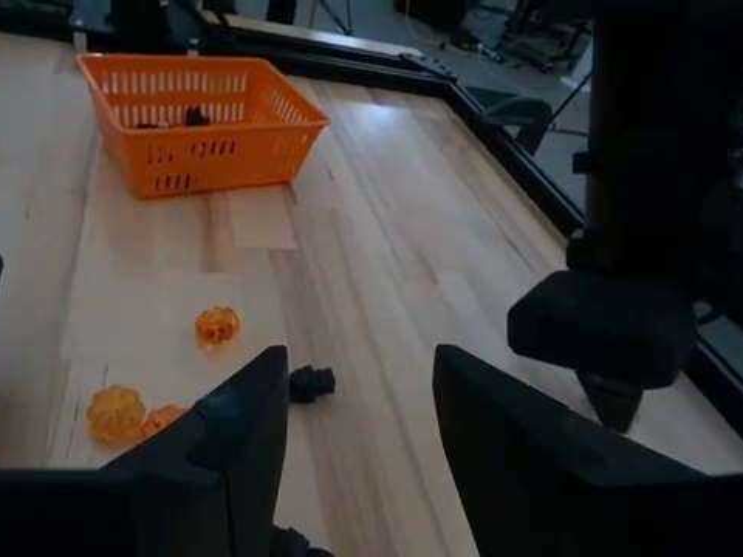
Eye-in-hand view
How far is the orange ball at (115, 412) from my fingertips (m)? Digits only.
0.141
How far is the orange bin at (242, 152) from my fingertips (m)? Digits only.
0.269
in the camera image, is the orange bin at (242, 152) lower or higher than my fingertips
higher
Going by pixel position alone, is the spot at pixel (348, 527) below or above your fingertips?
below
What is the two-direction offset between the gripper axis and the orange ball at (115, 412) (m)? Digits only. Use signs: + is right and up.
(-0.092, -0.069)
